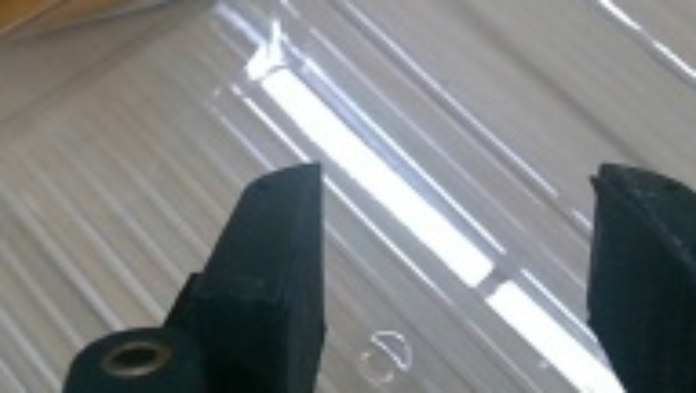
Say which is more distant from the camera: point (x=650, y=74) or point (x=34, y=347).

point (x=650, y=74)

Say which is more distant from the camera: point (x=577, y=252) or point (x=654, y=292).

point (x=577, y=252)

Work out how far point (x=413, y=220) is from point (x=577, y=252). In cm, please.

5.1 centimeters

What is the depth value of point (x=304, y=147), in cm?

24.6 centimeters

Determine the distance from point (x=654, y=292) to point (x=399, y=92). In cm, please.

18.1 centimeters

